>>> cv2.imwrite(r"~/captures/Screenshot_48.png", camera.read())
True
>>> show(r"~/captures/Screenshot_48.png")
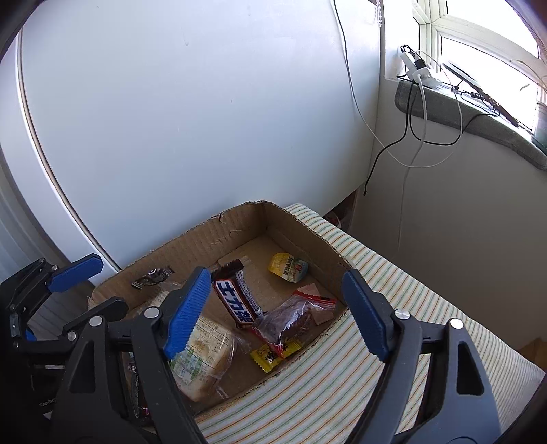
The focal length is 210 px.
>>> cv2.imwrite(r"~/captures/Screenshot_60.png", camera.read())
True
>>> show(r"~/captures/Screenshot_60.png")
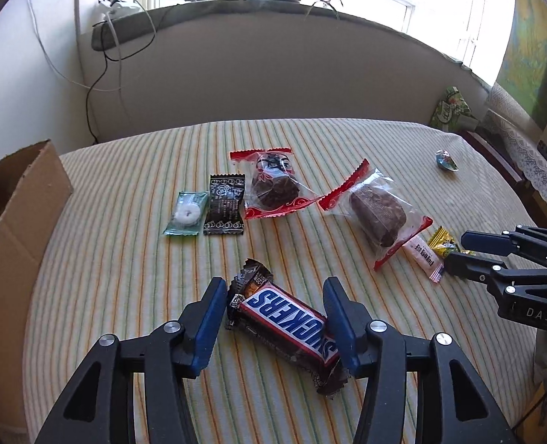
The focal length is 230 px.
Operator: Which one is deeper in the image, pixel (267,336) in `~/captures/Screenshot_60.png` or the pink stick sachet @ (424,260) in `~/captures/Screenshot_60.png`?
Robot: The pink stick sachet @ (424,260) in `~/captures/Screenshot_60.png`.
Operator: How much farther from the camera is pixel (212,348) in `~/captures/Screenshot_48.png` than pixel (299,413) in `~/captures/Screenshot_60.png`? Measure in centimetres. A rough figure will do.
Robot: 6 centimeters.
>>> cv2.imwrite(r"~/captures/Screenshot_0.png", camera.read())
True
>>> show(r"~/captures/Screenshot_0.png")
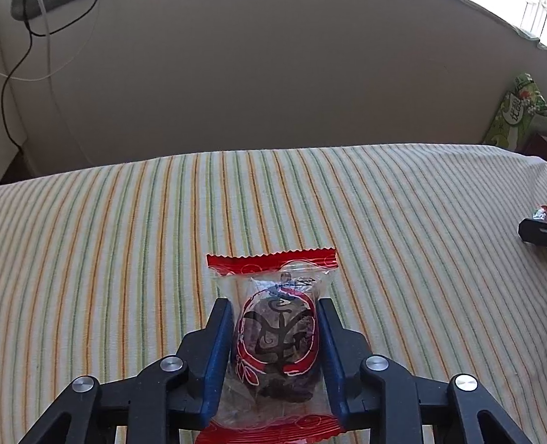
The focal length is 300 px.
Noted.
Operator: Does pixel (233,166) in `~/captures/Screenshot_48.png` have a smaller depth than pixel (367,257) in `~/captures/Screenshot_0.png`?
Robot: No.
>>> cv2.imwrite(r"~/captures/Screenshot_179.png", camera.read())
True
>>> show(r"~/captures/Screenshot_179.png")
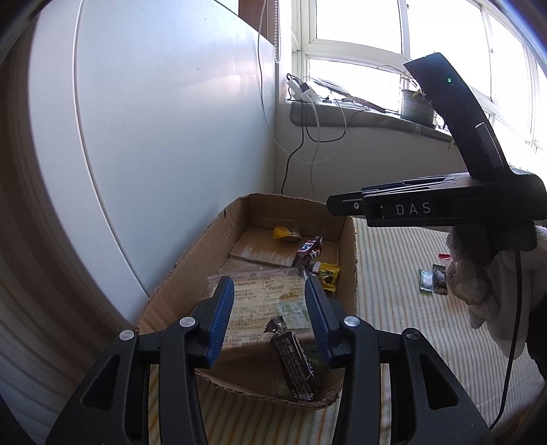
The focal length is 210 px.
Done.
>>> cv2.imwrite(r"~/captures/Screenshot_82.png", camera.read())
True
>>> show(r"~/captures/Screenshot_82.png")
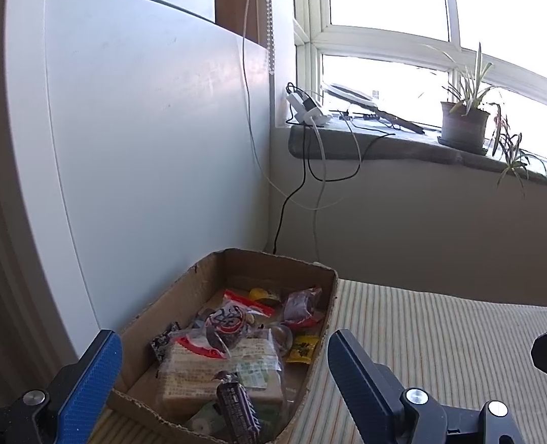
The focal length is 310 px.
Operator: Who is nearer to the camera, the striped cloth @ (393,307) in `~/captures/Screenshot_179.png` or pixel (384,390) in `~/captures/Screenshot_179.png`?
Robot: Pixel (384,390) in `~/captures/Screenshot_179.png`.
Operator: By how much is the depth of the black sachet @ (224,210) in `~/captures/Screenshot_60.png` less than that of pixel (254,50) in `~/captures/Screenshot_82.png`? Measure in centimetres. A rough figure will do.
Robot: 42 centimeters.
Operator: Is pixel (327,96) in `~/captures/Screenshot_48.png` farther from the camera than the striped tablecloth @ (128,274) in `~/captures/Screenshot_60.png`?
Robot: Yes.
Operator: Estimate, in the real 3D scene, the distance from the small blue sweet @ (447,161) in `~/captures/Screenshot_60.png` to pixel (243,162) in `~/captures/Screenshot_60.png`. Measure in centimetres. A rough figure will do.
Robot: 26 centimeters.
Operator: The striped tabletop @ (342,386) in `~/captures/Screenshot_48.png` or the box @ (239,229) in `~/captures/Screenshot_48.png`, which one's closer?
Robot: The striped tabletop.
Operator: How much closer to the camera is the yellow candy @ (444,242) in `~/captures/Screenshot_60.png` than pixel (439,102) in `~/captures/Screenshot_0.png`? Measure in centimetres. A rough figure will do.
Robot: 44 centimeters.
